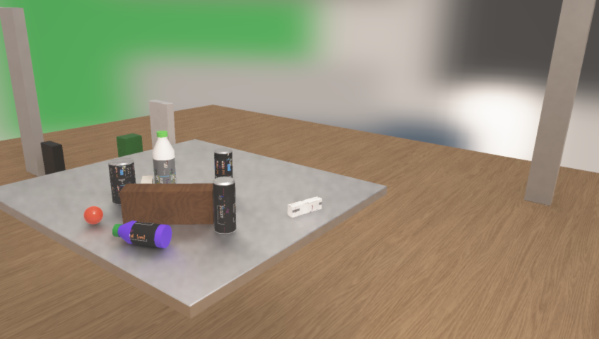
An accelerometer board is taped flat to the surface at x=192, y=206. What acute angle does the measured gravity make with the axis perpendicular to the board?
90°
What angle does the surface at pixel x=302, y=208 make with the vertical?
1°
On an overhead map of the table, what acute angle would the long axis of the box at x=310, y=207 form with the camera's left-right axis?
39°
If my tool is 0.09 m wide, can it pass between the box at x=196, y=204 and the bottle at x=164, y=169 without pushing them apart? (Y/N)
Y
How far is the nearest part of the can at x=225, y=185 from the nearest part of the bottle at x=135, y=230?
0.10 m
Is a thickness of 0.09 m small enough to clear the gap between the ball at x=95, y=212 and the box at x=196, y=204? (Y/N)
N
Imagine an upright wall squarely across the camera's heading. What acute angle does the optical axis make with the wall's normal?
18°
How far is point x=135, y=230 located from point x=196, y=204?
0.17 m
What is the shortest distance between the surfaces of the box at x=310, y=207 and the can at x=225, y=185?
0.16 m
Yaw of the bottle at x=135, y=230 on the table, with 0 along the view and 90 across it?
78°
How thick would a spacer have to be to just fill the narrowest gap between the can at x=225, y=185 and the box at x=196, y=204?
0.02 m
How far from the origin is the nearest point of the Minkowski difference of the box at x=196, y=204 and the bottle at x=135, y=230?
0.07 m
